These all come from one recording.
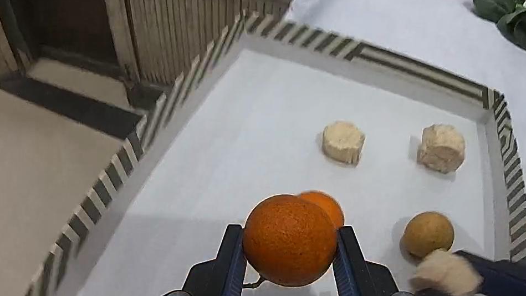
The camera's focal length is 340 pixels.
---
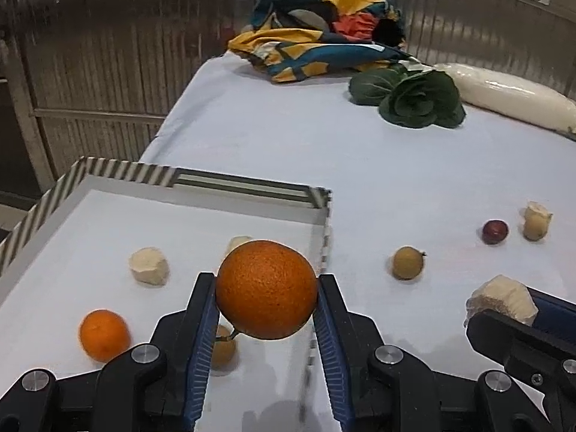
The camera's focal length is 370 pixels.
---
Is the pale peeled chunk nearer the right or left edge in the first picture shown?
right

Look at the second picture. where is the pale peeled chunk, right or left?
left

